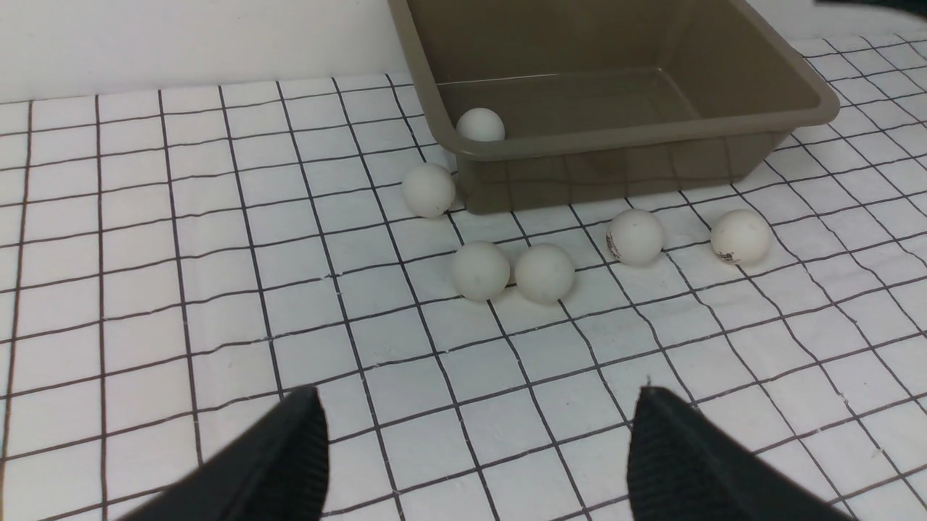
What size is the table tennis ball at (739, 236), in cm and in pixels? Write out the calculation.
Physical size ≈ 4.3 cm
Opposite edges: (711, 236), (771, 236)
Size in the image = 771 − 711 = 60 px
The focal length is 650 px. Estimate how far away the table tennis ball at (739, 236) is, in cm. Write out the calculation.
Depth = focal length × physical size ÷ size in the image = 650 × 4.3 ÷ 60 = 46.6 cm
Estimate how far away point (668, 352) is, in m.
0.433
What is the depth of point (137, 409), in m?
0.373
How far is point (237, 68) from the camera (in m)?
0.568
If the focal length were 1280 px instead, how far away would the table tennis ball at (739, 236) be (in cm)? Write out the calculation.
Depth = focal length × physical size ÷ size in the image = 1280 × 4.3 ÷ 60 = 91.7 cm
